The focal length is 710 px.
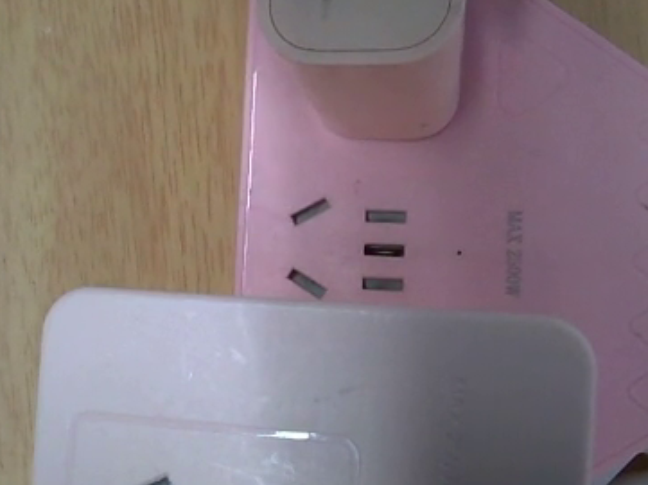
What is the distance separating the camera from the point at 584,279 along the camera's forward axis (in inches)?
5.12

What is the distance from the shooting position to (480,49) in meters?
0.139

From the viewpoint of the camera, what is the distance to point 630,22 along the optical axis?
8.11 inches

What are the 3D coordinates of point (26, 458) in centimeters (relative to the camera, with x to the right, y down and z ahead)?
(-6.5, 4.7, 14.8)

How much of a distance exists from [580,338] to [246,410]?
0.034 m

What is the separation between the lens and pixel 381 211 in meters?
0.135

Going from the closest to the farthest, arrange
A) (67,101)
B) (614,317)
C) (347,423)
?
(347,423), (614,317), (67,101)

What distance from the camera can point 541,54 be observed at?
5.40 inches

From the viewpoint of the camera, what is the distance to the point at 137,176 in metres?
0.164

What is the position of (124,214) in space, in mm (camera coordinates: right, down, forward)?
(-46, -6, 162)

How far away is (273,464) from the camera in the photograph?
0.231ft

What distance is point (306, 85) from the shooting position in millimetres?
106

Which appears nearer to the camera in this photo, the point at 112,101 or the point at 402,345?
the point at 402,345

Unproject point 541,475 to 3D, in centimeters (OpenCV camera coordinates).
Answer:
(2.1, 2.3, 6.8)

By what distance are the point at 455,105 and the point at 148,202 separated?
0.244 feet

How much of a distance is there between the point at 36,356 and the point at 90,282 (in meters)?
0.020

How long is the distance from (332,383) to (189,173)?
0.348ft

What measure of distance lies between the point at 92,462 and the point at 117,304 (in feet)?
0.056

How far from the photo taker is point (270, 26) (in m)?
0.096

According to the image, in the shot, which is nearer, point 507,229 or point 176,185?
point 507,229

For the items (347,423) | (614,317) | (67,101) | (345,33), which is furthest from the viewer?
(67,101)

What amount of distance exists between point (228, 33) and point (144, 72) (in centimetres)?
2.3

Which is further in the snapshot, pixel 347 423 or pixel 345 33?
pixel 345 33
